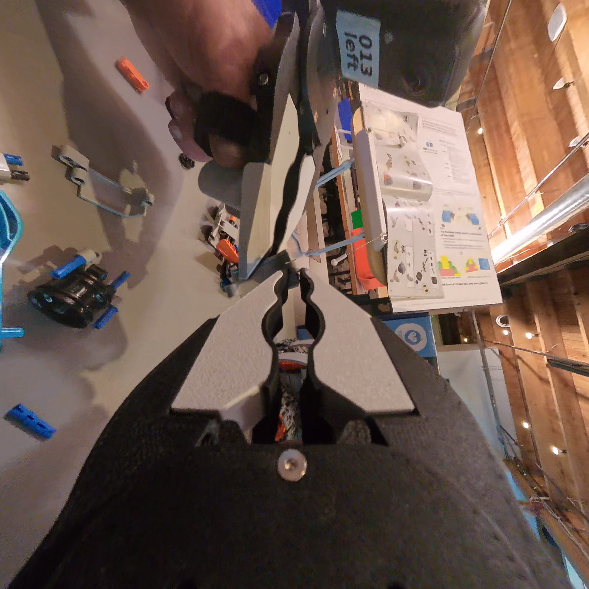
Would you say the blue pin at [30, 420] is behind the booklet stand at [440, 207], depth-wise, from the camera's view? No
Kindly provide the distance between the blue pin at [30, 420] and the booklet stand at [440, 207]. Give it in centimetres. ~59 cm
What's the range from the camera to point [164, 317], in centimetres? ~21 cm
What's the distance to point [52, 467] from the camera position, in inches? ~5 in
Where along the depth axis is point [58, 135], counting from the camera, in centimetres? ~16 cm
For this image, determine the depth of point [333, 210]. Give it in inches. ~79 in
